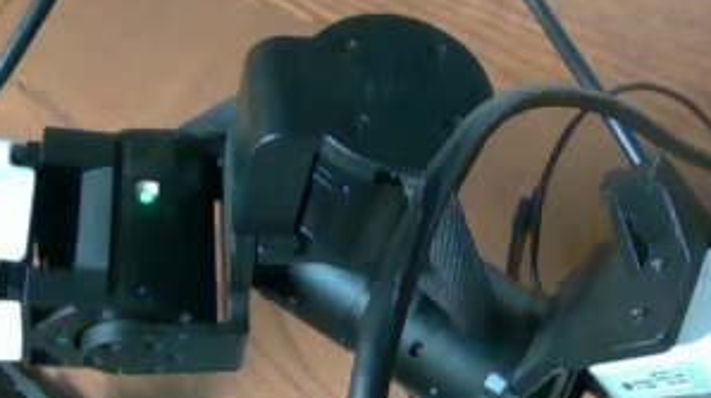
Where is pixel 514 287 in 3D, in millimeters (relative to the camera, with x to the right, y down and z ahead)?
(56, 31, 276)

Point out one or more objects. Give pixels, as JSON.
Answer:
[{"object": "thin black flexible cable", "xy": [387, 311]}]

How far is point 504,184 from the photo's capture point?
1.774ft

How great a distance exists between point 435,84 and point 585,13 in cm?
39.7

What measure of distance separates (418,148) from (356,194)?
0.022 m

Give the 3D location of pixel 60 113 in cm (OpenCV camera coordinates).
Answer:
(-30.3, -8.8, 79.1)

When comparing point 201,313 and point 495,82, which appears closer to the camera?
point 201,313

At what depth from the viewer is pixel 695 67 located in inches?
20.52

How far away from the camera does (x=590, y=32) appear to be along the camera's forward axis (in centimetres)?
56.8

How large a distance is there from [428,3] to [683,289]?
476 mm

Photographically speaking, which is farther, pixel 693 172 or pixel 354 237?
pixel 693 172

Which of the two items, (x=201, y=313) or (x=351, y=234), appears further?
(x=201, y=313)

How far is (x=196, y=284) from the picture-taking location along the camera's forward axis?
10.05 inches

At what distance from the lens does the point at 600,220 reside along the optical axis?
0.500m

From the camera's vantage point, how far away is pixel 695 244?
22.2 centimetres

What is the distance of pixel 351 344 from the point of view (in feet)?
0.902

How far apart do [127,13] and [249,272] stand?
652 mm

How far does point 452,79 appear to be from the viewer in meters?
0.227
